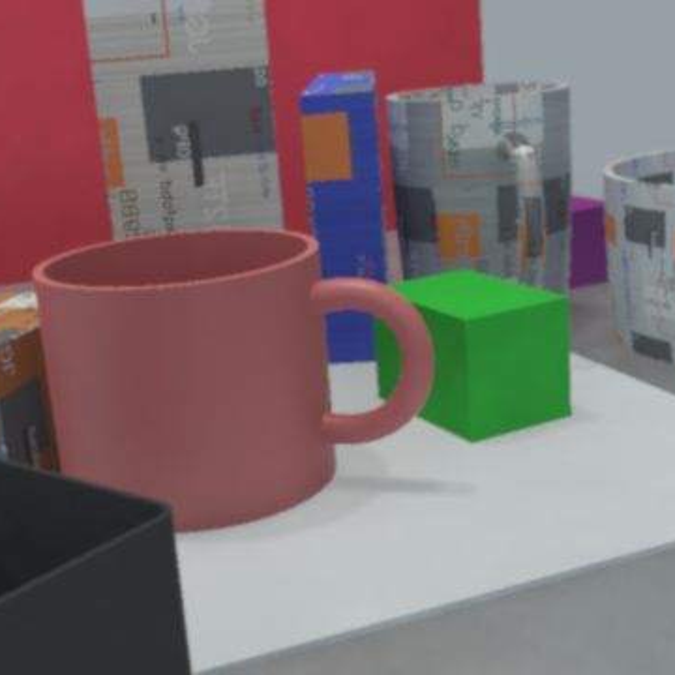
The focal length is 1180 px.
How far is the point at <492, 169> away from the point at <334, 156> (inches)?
roughly 2.6 inches
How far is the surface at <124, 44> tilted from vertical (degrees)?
roughly 0°
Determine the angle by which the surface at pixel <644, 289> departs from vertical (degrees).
roughly 4°
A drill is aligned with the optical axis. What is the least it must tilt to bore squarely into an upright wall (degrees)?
roughly 15°
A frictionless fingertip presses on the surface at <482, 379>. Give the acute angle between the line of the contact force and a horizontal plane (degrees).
roughly 0°
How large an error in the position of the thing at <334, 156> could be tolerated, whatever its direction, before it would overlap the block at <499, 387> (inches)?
roughly 1.6 inches
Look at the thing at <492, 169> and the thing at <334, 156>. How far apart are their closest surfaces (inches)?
roughly 0.2 inches
